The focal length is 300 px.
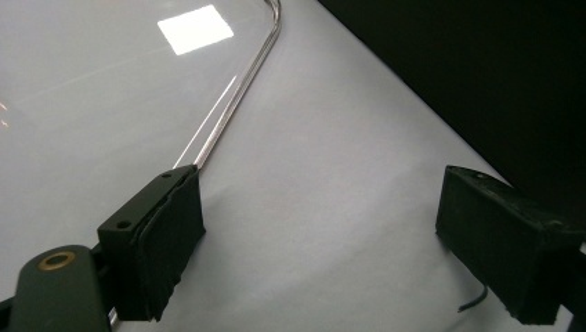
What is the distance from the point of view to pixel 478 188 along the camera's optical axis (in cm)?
7.5

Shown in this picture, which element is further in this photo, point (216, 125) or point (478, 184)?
point (216, 125)

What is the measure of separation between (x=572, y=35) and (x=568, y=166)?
37 millimetres

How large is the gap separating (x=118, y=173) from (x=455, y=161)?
13.2 cm

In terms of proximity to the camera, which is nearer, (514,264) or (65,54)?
(514,264)

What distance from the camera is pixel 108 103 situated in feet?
0.434

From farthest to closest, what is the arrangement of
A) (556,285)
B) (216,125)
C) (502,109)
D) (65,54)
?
1. (65,54)
2. (216,125)
3. (502,109)
4. (556,285)

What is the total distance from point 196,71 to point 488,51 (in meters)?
0.117

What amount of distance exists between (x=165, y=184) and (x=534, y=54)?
107 millimetres

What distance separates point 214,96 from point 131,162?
4.4 centimetres

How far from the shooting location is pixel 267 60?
0.472ft

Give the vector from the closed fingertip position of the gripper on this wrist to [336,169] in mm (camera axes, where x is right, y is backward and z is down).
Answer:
(7, -3, -6)

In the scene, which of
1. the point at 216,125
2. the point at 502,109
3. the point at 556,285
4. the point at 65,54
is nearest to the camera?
the point at 556,285

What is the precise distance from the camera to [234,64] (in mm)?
143

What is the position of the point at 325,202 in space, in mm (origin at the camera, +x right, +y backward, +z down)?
(12, -110, 13)

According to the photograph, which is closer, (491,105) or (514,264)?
(514,264)

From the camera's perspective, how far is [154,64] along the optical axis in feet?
0.470

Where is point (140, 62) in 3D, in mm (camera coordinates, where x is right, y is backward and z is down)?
(-74, -144, -50)

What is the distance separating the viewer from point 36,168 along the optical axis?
117mm

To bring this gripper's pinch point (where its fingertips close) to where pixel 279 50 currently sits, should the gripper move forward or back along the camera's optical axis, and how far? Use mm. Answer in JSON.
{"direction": "forward", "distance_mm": 34}

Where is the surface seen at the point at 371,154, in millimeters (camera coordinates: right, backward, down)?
(31, -119, -5)

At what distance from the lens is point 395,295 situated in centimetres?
9.5

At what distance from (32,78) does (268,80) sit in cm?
11.1

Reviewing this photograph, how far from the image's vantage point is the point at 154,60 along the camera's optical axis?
0.145 metres

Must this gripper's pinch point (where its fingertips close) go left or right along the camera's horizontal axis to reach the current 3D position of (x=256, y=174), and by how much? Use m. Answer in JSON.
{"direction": "left", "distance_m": 0.024}

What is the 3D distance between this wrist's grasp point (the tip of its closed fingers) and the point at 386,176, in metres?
0.026

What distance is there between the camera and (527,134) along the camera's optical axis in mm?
95
